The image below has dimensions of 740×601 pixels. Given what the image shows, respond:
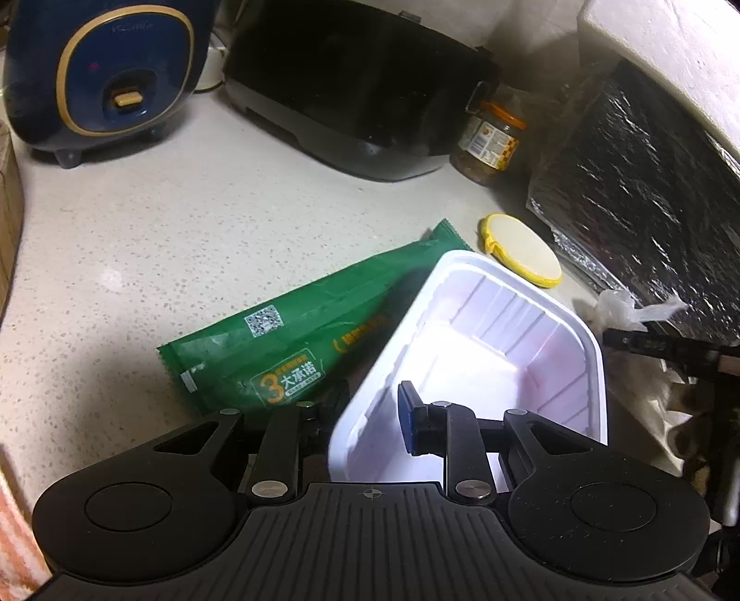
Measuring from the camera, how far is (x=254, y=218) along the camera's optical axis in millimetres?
243

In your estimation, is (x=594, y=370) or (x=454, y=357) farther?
(x=454, y=357)

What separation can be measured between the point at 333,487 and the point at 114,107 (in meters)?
0.29

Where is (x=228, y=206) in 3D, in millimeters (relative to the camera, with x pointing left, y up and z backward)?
(108, 75, -242)

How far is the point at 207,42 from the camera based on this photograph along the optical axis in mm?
235

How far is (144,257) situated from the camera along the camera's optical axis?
184 millimetres

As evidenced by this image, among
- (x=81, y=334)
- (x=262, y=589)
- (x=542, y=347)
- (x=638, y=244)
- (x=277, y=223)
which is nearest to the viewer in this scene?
(x=262, y=589)

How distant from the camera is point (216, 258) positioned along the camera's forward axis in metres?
0.20

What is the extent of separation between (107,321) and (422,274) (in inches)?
7.96

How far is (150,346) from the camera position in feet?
0.50

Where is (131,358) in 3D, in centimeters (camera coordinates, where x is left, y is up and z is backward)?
(12.0, -2.7, -14.3)

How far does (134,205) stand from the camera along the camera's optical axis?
208 millimetres

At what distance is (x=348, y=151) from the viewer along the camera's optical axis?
0.31 metres

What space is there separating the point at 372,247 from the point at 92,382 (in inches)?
8.49

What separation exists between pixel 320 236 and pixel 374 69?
160 millimetres

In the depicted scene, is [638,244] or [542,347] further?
[638,244]

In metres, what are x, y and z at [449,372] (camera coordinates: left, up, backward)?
(-0.048, -0.041, -0.201)

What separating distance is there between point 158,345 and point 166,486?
0.392 ft

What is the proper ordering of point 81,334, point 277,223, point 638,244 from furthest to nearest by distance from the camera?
point 638,244
point 277,223
point 81,334

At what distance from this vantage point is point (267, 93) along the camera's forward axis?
0.999 feet

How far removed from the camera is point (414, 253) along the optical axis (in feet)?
0.82

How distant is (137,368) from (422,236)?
25.3 cm

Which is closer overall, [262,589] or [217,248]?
[262,589]
